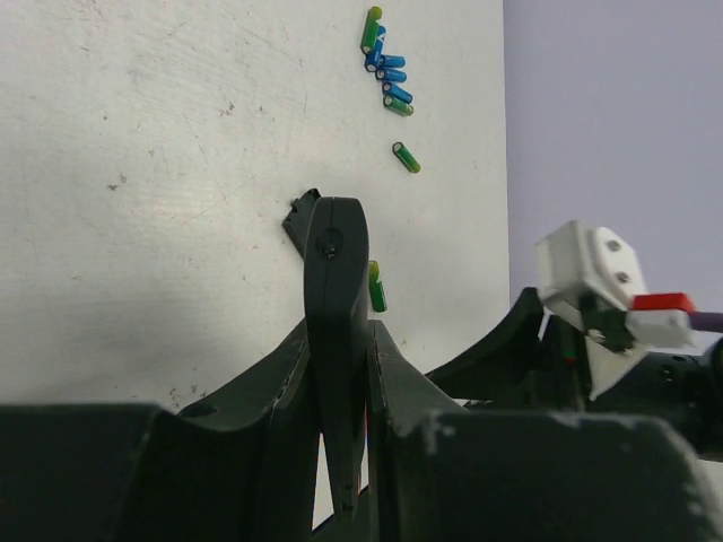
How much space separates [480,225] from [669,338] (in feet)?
1.573

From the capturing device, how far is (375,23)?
362 millimetres

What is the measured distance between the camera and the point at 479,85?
2.097 feet

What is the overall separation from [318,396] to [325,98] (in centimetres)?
25.7

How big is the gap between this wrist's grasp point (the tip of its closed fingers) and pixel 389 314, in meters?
0.247

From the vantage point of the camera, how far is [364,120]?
361 mm

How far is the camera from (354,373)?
99mm

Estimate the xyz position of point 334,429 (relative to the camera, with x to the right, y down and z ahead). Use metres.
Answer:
(-0.006, 0.040, 0.114)

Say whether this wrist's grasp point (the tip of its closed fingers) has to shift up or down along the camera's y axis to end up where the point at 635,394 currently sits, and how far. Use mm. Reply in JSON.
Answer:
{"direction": "down", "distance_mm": 45}

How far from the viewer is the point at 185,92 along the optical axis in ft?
0.707

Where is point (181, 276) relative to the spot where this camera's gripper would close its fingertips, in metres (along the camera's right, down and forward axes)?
(-0.081, -0.017, 0.064)

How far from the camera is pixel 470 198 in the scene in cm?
59.4

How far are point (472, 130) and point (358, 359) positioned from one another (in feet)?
1.880

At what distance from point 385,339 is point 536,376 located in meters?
0.136

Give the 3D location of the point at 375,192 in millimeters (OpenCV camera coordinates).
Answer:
(14, -71, 376)

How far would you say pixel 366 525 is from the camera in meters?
0.351

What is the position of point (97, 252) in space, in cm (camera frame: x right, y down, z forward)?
(-10.7, -1.0, 18.0)

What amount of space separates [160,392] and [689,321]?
0.723 ft

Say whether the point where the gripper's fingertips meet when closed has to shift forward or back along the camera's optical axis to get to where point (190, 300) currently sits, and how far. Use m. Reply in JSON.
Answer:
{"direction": "forward", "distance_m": 0.068}

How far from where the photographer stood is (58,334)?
0.167 metres

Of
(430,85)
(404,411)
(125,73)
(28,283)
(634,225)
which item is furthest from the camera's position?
(634,225)

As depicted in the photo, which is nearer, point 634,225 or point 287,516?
point 287,516

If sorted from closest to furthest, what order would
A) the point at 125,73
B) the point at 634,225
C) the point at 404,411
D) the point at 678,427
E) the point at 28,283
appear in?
1. the point at 404,411
2. the point at 28,283
3. the point at 125,73
4. the point at 678,427
5. the point at 634,225

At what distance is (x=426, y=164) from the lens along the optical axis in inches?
18.52

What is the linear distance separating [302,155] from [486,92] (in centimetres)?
48.3

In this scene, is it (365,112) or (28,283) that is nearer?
(28,283)

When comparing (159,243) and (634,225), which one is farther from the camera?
(634,225)
